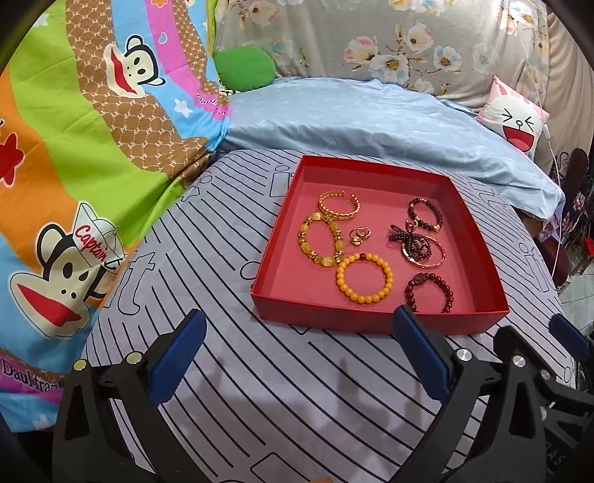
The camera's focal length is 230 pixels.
Prompt: does the camera sit more than 0.5 meters from the surface at (362, 66)
1: No
2: Yes
Response: 2: Yes

Prompt: For this photo, is the surface at (203, 421) or the surface at (221, 197) closer to the camera?
1: the surface at (221, 197)
2: the surface at (203, 421)
Response: 2: the surface at (203, 421)

Prompt: what is distance between the surface at (148, 110) and the surface at (221, 197)
1: 0.281 meters
2: 0.921 meters
3: 1.667 meters
4: 0.509 meters
Response: 1: 0.281 meters

Prompt: What's the camera depth reading for the surface at (148, 110)?
1: 0.528 meters
2: 1.231 meters
3: 0.806 meters
4: 0.346 meters
Response: 4: 0.346 meters

Prompt: Determine whether the surface at (242, 67) is located at a distance greater than 1.7 meters from the camera.
1: Yes
2: No
Response: 2: No

